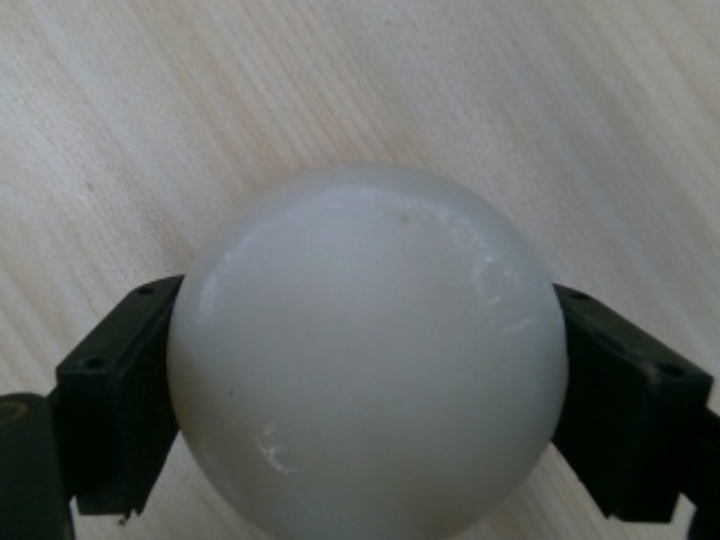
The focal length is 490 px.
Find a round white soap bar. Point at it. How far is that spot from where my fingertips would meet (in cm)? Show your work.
Where the fingertips would meet: at (343, 307), depth ≈ 11.2 cm
Round white soap bar: at (367, 365), depth ≈ 6.9 cm
Ahead = object depth - fingertip depth = 6.9 - 11.2 = -4.3 cm
Right of the fingertips ≈ 0.0 cm
Down from the fingertips ≈ 0.5 cm
Distance = sqrt(ahead^2 + right^2 + down^2) = sqrt((-4.3)^2 + 0.0^2 + 0.5^2) = 4.3 cm
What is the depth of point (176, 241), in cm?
11.1
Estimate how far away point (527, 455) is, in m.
0.073
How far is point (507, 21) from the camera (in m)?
0.106
